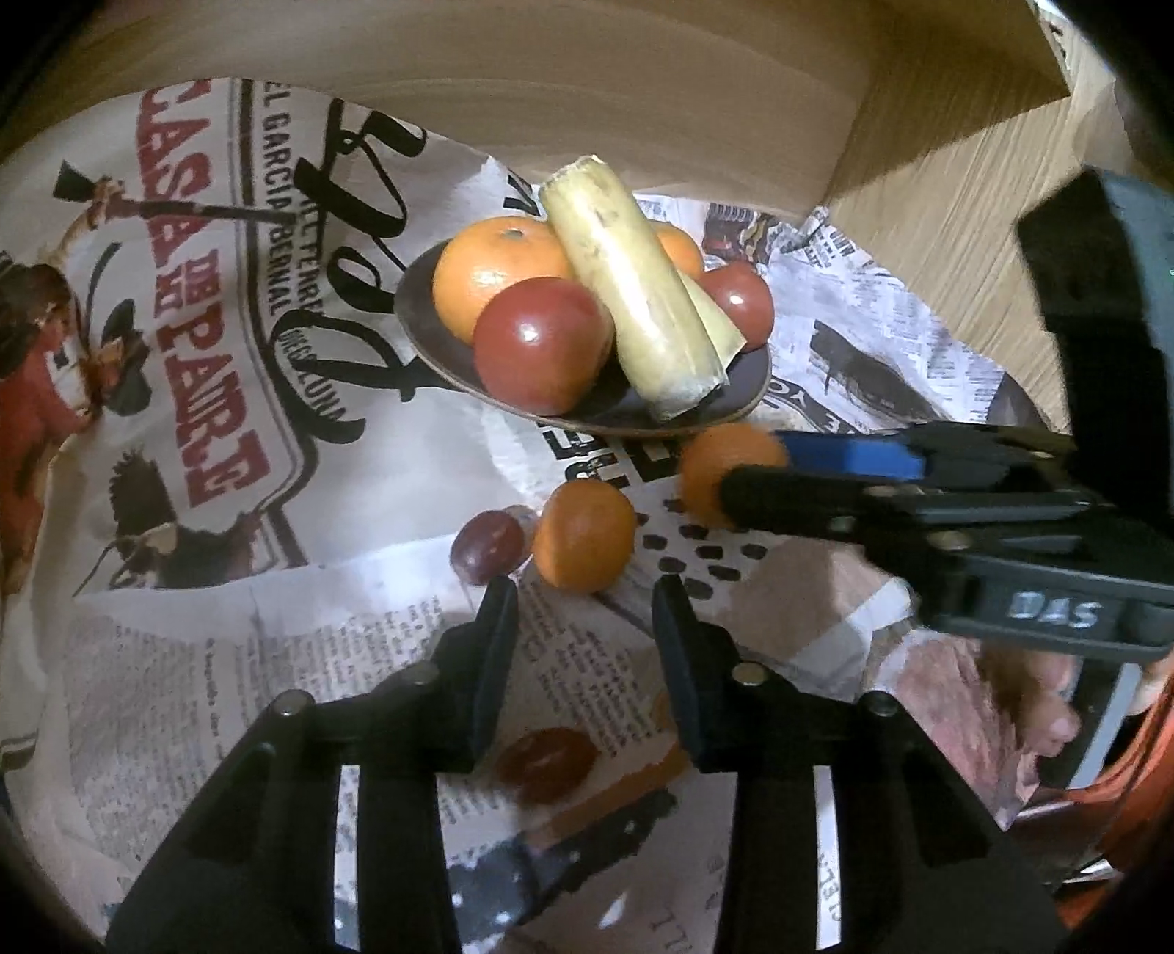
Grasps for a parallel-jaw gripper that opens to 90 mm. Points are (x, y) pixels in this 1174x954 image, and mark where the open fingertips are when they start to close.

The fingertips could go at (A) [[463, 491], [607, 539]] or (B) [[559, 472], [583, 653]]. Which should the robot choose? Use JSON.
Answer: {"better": "B", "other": "finger_hits_object"}

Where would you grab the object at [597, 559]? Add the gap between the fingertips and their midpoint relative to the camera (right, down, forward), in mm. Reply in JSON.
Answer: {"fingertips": [[501, 529], [652, 577]], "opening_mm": 49, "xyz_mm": [-3, 25, 137]}

